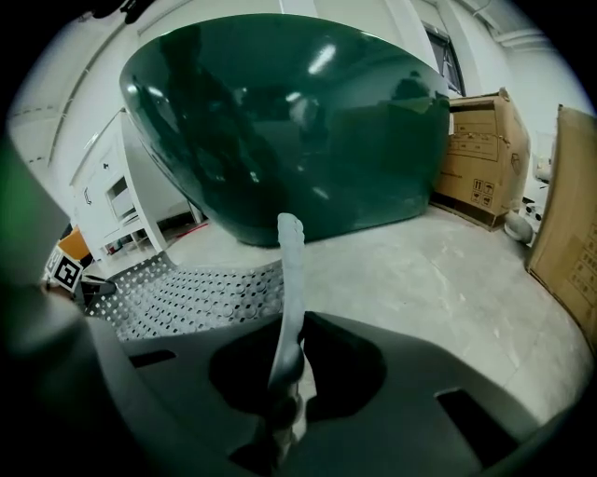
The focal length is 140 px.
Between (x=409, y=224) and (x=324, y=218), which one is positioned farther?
(x=409, y=224)

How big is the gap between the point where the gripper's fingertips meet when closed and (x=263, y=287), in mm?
188

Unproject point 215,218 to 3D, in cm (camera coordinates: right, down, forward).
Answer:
(-24.4, -6.5, 37.3)

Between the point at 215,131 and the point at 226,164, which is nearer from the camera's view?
the point at 215,131

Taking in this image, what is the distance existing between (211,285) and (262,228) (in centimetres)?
19.5

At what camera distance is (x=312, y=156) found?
26.7 centimetres

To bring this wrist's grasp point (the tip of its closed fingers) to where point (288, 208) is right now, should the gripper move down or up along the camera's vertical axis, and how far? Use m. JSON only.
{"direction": "up", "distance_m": 0.132}

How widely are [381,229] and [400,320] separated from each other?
12.47 inches

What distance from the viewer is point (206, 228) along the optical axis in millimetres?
748

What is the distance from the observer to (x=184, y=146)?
21.1 centimetres

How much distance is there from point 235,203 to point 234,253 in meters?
0.179

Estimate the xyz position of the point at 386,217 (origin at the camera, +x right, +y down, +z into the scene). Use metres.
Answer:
(0.285, -0.076, 0.416)

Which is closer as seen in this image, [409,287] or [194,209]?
[409,287]

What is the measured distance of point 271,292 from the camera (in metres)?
0.264

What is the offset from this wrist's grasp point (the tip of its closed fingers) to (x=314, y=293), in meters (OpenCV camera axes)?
(0.036, 0.048, 0.150)

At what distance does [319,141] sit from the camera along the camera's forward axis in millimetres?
249

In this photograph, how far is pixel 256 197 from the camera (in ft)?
1.018

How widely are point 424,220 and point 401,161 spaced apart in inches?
10.94

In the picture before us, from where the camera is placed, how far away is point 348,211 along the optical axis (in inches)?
14.66

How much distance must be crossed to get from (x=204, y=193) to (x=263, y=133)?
20.3 cm

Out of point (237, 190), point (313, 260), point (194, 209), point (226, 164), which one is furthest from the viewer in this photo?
point (194, 209)

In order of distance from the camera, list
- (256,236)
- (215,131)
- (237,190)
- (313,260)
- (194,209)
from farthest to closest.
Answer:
(194,209)
(256,236)
(313,260)
(237,190)
(215,131)

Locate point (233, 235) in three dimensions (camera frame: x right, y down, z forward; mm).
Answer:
(-218, -18, 441)

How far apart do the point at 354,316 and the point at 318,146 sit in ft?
1.060

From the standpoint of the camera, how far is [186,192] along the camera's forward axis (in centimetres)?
30.8

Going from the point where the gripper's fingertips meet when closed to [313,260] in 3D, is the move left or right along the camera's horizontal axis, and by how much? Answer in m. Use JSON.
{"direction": "right", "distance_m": 0.042}

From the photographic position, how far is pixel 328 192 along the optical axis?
1.067 feet
